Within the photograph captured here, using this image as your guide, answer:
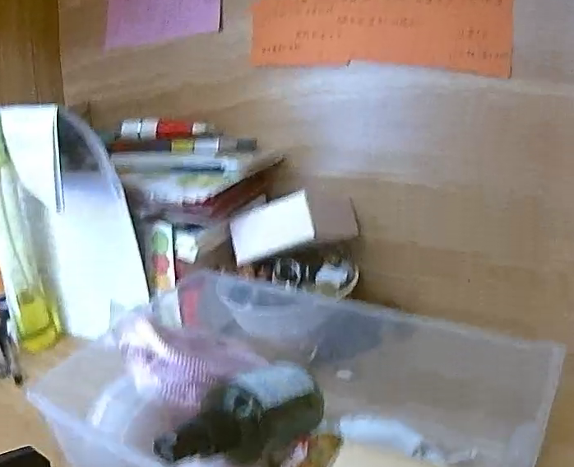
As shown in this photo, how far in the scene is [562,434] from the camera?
273 millimetres

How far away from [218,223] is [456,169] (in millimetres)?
181

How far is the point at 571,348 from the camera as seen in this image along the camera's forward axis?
0.348 meters

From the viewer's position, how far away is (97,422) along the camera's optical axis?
0.243 meters

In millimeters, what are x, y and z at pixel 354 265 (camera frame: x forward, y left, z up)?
(426, -57, -27)

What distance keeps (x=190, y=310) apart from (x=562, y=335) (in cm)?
28.8

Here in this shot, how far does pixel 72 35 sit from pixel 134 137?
7.30 inches

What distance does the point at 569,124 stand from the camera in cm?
30.8

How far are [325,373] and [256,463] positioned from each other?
135 millimetres

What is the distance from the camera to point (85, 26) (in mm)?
498

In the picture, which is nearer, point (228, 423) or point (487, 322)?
point (228, 423)

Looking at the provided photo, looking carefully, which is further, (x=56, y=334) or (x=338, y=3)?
(x=56, y=334)

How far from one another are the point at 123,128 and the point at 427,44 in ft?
0.887

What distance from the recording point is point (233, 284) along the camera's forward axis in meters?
0.356

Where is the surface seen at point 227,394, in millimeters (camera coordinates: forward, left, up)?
(224, 29, -72)

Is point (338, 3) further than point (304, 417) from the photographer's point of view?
Yes

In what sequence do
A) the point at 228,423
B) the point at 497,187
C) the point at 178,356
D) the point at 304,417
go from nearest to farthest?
1. the point at 228,423
2. the point at 304,417
3. the point at 178,356
4. the point at 497,187

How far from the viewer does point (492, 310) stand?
375 mm

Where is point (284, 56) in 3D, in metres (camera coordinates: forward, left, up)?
(0.404, 0.008, 0.146)

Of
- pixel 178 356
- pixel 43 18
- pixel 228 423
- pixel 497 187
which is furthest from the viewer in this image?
pixel 43 18

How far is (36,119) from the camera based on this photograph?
323mm

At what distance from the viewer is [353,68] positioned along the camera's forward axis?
1.240ft

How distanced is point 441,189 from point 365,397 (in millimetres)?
165
